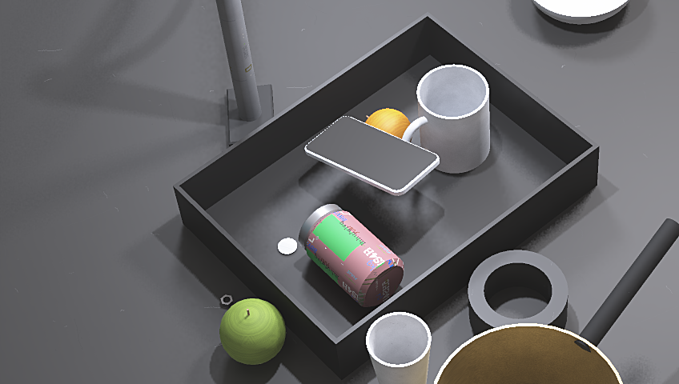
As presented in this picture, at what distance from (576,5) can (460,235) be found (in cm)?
39.7

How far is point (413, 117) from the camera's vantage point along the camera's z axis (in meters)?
2.112

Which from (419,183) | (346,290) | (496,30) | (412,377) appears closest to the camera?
(412,377)

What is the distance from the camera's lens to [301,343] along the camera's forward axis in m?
1.924

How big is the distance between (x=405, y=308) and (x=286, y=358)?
0.148 metres

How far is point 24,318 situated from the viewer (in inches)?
77.87

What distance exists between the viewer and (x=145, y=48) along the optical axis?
2227mm

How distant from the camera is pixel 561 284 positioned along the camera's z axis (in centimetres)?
188.6

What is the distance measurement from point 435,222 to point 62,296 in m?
0.450

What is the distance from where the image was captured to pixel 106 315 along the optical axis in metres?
1.971

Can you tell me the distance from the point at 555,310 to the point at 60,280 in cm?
58.7

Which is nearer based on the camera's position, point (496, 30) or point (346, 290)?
point (346, 290)

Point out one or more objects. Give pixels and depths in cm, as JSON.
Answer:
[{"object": "cup", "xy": [399, 348], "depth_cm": 185.6}, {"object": "jar", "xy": [351, 255], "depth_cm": 190.8}]

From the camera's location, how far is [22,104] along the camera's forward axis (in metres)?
2.184

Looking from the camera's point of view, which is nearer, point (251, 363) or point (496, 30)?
point (251, 363)

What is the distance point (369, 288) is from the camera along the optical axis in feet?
6.226

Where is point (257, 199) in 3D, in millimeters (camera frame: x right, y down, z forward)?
(-100, 9, 2053)

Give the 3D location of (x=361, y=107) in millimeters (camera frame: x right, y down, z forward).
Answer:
(28, -106, 2129)
